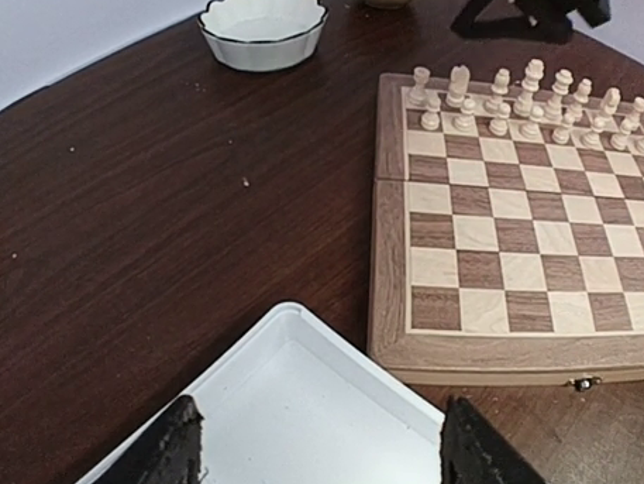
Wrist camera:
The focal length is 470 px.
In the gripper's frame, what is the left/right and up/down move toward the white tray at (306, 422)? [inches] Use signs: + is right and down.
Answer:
-0.3, 5.5
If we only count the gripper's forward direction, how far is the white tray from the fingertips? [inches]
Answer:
4.0
